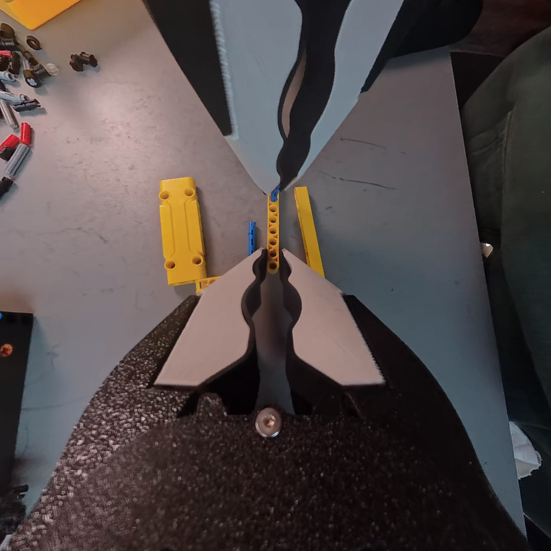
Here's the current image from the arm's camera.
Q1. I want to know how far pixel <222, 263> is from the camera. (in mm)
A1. 154 millimetres

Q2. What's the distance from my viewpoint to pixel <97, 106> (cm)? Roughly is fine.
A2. 17 centimetres

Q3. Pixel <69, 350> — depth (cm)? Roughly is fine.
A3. 13 centimetres

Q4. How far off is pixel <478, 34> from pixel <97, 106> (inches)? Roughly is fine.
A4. 80 inches

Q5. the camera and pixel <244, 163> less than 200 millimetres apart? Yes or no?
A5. yes

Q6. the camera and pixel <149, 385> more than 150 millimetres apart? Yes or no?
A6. no

